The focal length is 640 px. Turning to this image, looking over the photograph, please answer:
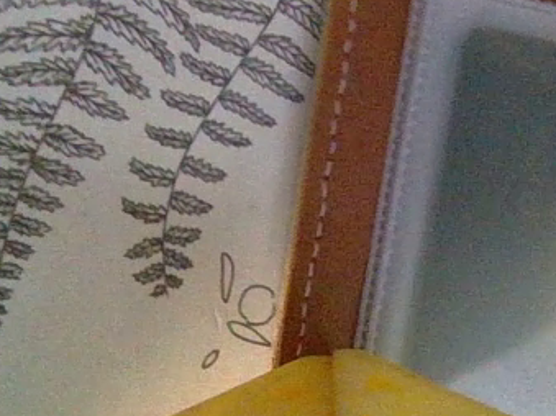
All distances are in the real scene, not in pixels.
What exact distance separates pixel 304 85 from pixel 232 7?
1.5 cm

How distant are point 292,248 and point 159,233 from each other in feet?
0.064

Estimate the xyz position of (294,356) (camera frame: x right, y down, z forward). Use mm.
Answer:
(3, 22, 97)

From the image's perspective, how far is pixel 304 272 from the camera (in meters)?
0.096

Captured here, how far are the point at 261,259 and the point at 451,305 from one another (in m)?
0.032

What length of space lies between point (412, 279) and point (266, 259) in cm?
2.4

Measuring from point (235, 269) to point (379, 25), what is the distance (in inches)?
1.66

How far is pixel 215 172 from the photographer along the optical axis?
9.0cm

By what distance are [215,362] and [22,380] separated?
25mm

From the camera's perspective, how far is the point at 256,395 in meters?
0.080

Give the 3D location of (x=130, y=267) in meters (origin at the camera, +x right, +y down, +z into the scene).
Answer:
(-0.020, 0.008, 0.088)

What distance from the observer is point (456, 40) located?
97 millimetres

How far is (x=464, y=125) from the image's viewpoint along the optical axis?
0.327ft

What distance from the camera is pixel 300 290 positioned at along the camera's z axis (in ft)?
0.314

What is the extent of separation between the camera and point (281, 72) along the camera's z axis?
92 millimetres

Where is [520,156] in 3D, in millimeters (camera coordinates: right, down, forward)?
(40, -9, 103)

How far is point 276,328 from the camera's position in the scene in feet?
0.317

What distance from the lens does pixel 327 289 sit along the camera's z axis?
0.097 meters
